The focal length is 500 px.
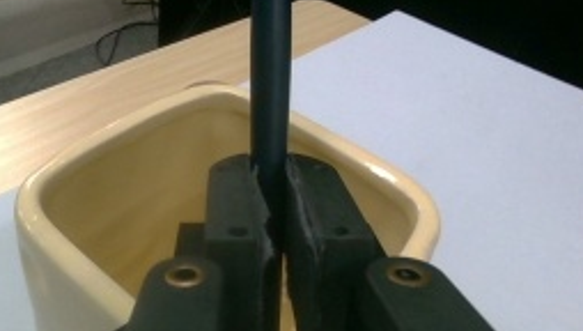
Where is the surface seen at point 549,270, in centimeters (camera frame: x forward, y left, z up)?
(28.3, -13.4, -5.5)

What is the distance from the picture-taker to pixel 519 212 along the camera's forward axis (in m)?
0.315

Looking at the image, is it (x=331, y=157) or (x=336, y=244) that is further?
(x=331, y=157)

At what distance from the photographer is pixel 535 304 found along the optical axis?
26.2 centimetres

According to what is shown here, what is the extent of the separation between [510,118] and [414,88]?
73 millimetres

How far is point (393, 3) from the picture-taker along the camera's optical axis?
1.046 m

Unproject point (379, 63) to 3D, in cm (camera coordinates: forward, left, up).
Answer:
(42.9, -7.2, 8.5)

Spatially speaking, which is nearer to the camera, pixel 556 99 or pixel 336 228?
pixel 336 228

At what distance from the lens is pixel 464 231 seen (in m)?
0.292

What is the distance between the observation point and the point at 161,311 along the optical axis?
62mm

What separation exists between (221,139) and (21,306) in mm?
120

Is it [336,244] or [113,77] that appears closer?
[336,244]

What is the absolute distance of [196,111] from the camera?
146 millimetres

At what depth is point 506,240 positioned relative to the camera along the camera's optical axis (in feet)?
0.962

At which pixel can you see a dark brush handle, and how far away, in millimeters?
(267, 51), 92 millimeters

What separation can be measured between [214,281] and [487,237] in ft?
0.834

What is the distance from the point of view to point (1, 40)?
1454 millimetres
